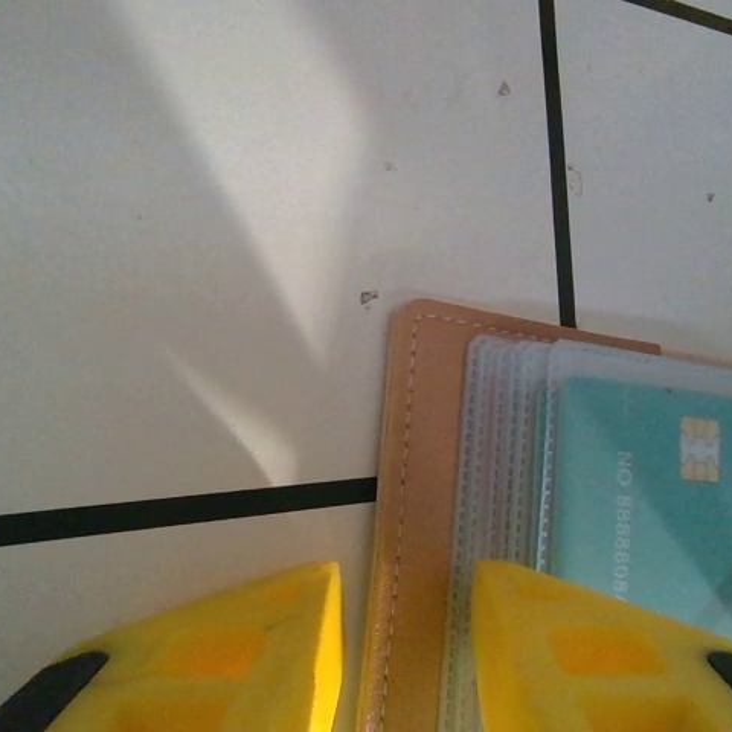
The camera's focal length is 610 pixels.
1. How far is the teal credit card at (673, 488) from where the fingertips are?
49 millimeters
